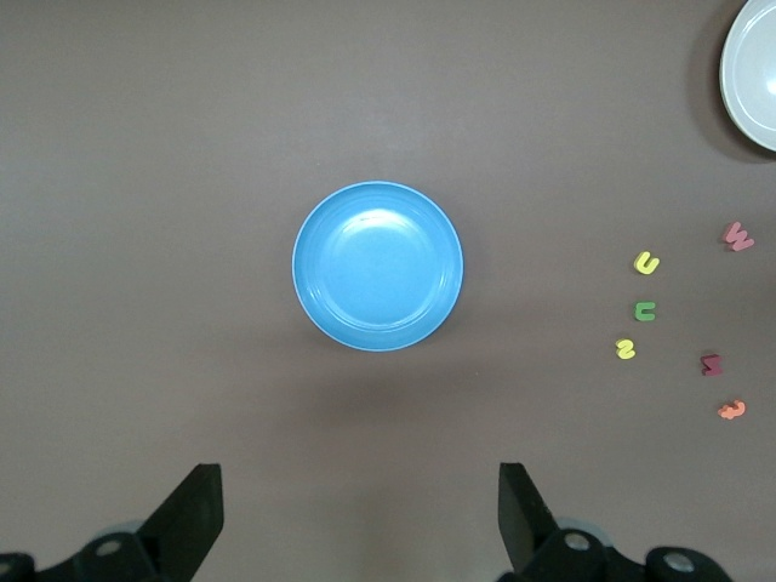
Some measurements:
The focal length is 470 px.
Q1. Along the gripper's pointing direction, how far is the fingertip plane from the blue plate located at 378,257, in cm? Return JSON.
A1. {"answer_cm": 40.6}

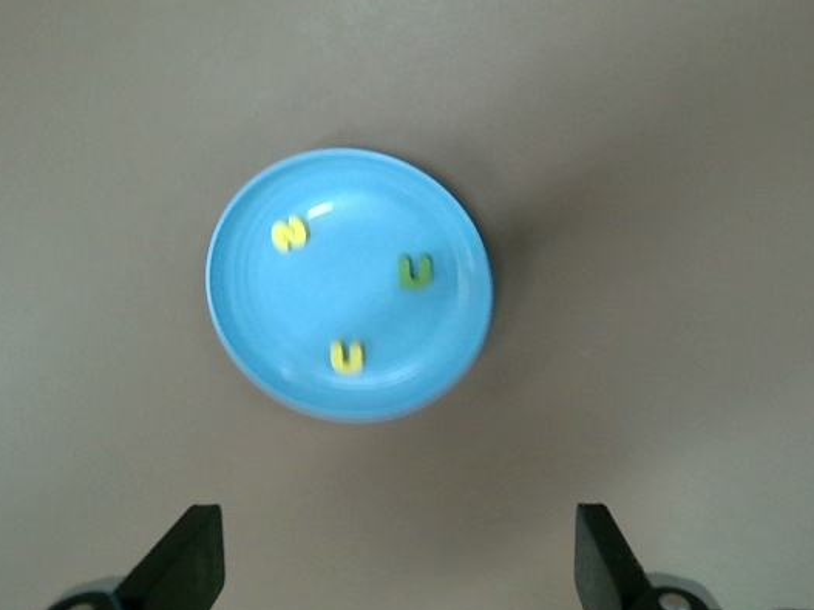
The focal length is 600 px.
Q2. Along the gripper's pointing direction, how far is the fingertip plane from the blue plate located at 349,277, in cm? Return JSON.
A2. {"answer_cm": 27.4}

